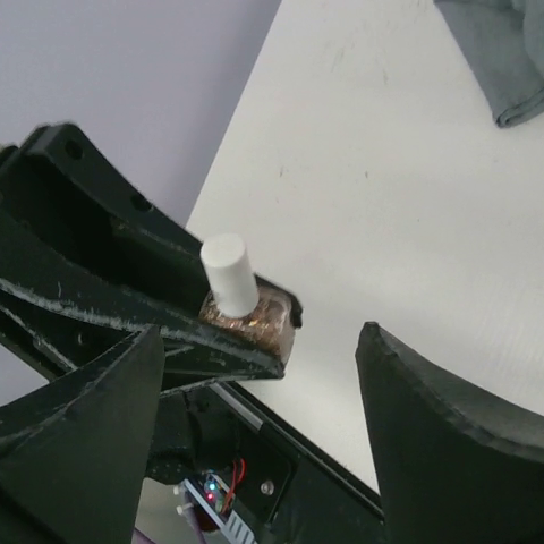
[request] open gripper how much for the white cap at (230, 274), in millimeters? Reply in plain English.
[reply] A grasp on the white cap at (230, 274) requires a jaw opening of about 16 mm.
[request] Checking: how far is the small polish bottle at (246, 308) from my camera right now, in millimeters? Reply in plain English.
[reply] The z-distance from the camera to the small polish bottle at (246, 308) is 181 mm.
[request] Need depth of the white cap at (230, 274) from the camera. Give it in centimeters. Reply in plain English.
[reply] The white cap at (230, 274) sits 16.5 cm from the camera.
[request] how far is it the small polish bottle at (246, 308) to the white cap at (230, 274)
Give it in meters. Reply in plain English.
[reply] The actual distance between the small polish bottle at (246, 308) and the white cap at (230, 274) is close to 0.021 m.
